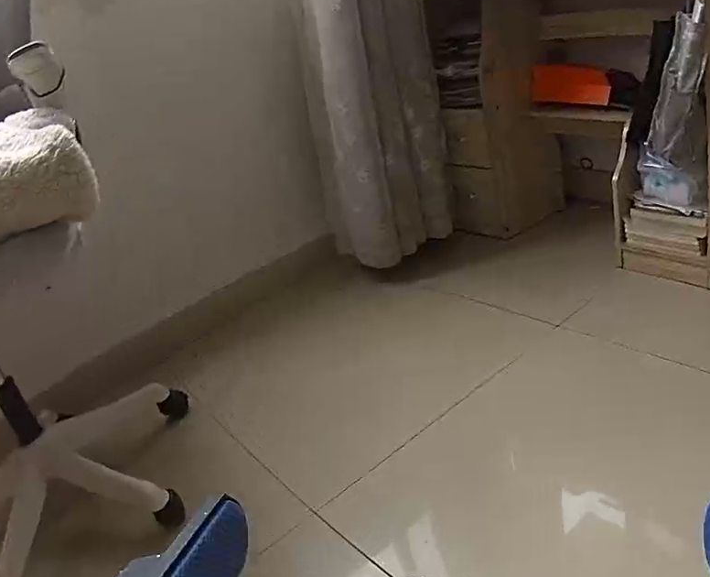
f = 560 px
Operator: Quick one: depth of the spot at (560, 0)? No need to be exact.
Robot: roughly 1.33 metres
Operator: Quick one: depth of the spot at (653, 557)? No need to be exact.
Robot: roughly 0.55 metres
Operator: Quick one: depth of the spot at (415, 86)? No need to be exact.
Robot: roughly 1.34 metres
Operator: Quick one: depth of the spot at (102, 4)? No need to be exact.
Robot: roughly 1.12 metres
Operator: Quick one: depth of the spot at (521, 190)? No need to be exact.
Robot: roughly 1.49 metres
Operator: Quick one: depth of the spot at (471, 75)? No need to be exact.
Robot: roughly 1.35 metres
